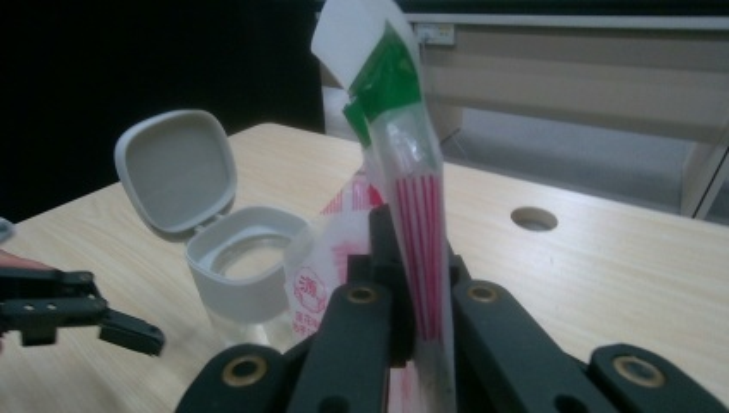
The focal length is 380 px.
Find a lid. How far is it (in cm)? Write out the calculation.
Position in the image: (172, 157)
Opposite edges: (153, 118), (205, 221)
Size in the image = sqrt((205 - 153)**2 + (221 - 118)**2) = 115 px
Real size ~ 7.7 cm
Depth = focal length * real size / size in the image = 380 * 7.7 / 115 = 25.4 cm
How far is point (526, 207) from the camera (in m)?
0.442
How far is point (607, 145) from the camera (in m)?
2.058
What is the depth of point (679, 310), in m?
0.301
